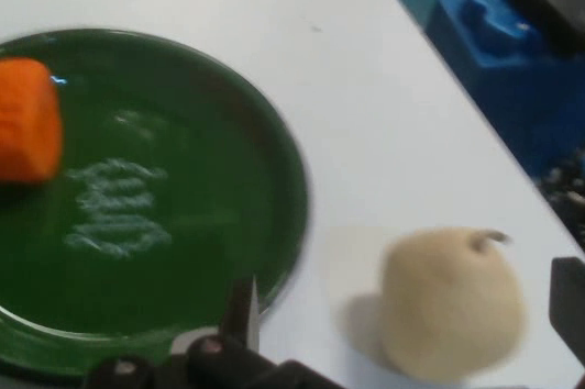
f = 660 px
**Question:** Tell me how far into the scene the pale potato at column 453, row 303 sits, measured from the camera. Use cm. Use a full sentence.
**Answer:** The estimated depth of the pale potato at column 453, row 303 from the camera is 30.3 cm.

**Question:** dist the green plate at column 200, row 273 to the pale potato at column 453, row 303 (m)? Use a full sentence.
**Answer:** A straight line from the green plate at column 200, row 273 to the pale potato at column 453, row 303 would be 0.135 m long.

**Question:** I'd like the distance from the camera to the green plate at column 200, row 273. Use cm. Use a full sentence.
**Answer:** Seen from the camera, the green plate at column 200, row 273 lies at a depth of 36.1 cm.

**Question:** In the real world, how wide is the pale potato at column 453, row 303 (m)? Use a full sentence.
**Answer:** From the image, the width of the pale potato at column 453, row 303 is estimated at 0.070 m.

